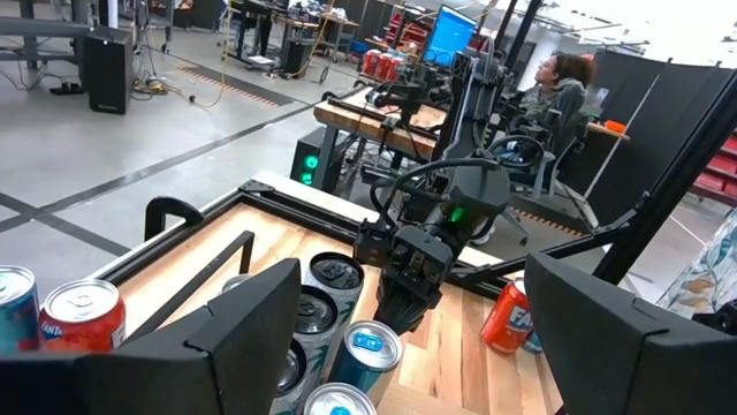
How far forward until the jaws are level with the black-topped can at (316, 326)? Measure in mm. No need to be exact. Digits only. 147
In camera terms, does the TCP go up or down to point at the black-topped can at (316, 326)? down
Hey, is the blue pull-tab at (366, 341) within 400 mm of your fingertips right now? yes
